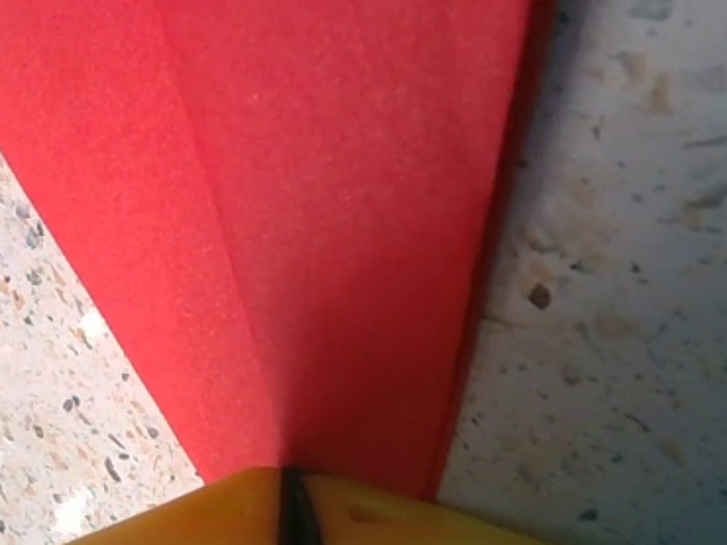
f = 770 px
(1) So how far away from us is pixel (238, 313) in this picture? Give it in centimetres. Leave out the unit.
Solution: 8.5
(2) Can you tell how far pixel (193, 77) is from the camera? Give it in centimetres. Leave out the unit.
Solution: 7.3
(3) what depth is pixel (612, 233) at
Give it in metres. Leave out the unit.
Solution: 0.063
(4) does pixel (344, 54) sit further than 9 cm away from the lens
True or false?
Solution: False
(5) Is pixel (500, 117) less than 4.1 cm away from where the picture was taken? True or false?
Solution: False
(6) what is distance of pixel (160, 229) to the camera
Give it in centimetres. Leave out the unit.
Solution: 8.6
